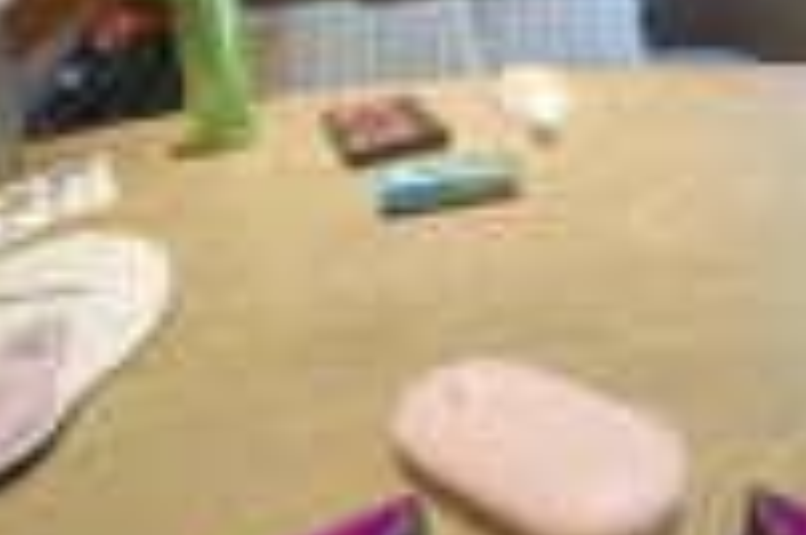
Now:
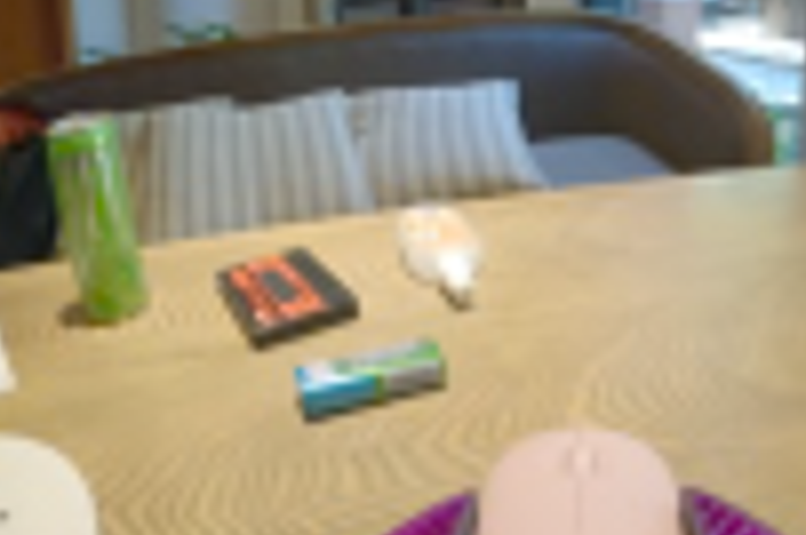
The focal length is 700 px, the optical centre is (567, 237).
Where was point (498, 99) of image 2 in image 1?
[620, 9]
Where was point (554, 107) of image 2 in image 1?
[675, 19]
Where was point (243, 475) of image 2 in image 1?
[316, 254]
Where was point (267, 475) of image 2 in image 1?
[338, 254]
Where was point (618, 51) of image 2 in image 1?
out of view
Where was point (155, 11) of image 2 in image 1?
out of view
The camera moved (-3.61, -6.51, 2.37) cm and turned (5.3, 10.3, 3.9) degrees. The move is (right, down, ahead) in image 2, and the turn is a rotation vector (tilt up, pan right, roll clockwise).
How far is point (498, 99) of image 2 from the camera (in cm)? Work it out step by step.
In image 1: (620, 9)
Lens distortion: too large to triangulate
Estimated depth ≈ 142.9 cm
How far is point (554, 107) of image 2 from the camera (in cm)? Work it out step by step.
In image 1: (675, 19)
Lens distortion: too large to triangulate
Estimated depth ≈ 154.7 cm
